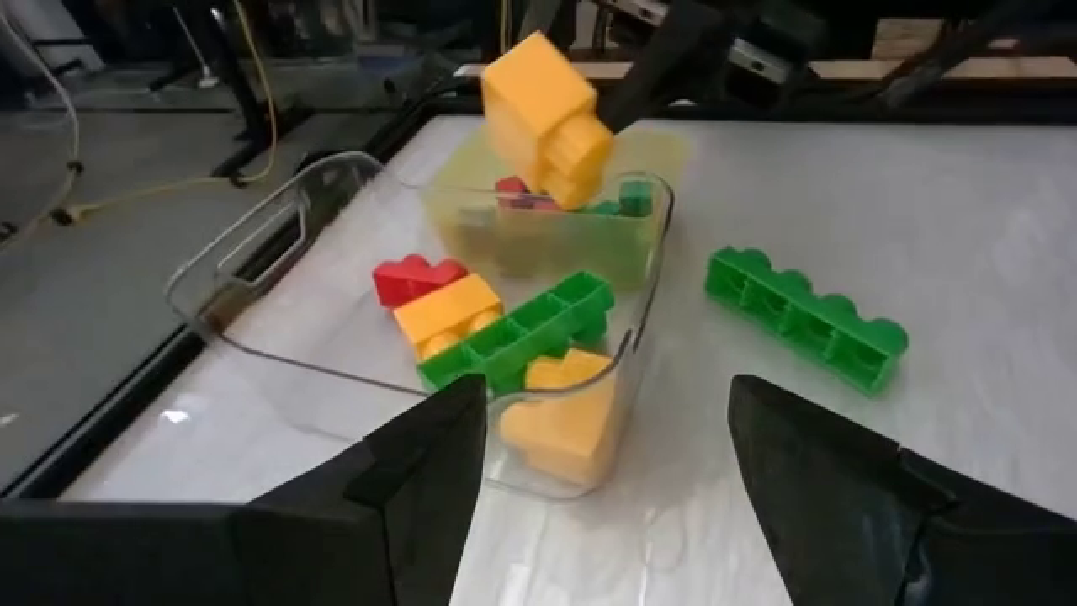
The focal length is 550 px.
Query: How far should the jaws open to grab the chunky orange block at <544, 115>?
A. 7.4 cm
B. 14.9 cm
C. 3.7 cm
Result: A
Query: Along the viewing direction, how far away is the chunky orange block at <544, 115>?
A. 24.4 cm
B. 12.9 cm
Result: A
